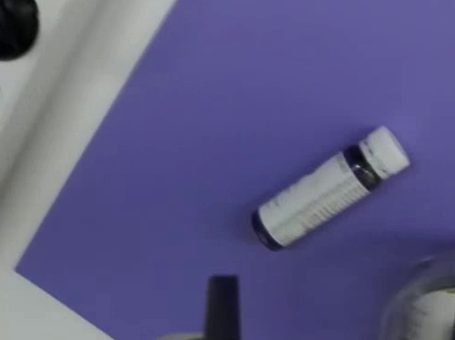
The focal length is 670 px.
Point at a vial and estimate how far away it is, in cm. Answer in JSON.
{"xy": [354, 172], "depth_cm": 30.8}
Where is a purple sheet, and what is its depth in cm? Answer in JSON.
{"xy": [325, 41], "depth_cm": 31.0}
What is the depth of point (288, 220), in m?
0.322
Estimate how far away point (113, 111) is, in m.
0.344
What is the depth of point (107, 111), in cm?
34.4
